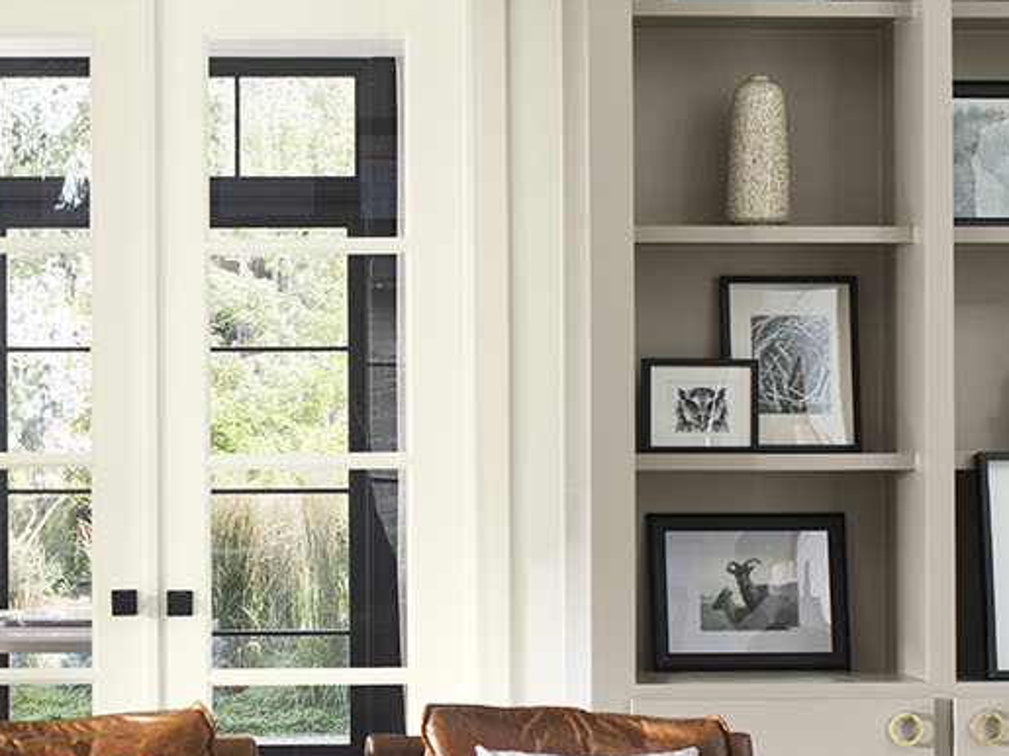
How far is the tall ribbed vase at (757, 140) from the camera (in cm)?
468.8
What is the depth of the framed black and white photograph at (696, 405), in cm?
478.5
